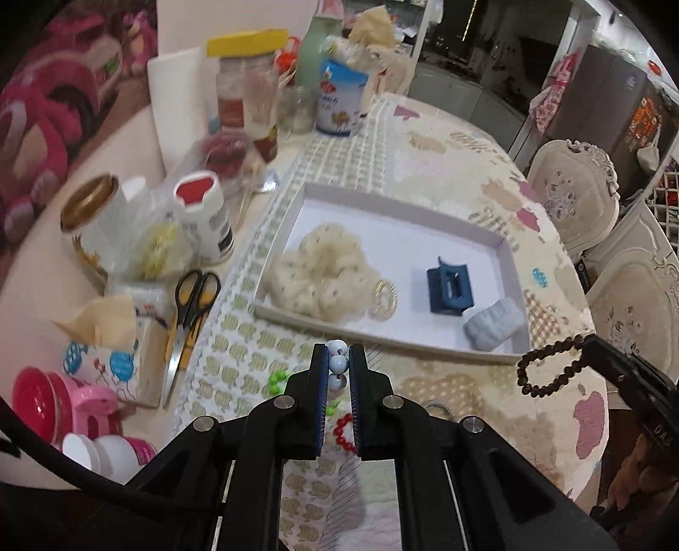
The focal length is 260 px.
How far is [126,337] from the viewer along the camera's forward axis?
180 millimetres

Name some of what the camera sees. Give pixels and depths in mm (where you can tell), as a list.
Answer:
- white tray (394, 339)
- clear coil hair tie (385, 297)
- cream scrunchie (316, 275): 274 mm
- pale blue band (492, 326)

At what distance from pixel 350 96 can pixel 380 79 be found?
0.184 m

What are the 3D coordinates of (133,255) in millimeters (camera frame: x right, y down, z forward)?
(-224, -32, 218)

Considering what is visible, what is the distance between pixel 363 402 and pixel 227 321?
218mm

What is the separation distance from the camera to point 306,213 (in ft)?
1.197

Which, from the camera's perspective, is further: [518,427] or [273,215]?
[273,215]

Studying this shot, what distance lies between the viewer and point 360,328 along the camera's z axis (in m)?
0.280

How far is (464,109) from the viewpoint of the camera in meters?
2.538

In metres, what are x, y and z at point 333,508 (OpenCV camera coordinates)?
(-0.006, 0.211, 0.178)

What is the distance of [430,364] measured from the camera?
0.891ft

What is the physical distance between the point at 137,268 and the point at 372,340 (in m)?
0.273

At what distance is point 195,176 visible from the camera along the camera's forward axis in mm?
236

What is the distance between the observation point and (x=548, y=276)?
0.384 metres

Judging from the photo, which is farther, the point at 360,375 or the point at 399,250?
the point at 399,250

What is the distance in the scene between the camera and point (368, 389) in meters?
0.090

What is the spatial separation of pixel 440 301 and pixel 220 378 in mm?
259

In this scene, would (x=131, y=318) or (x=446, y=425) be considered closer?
(x=446, y=425)
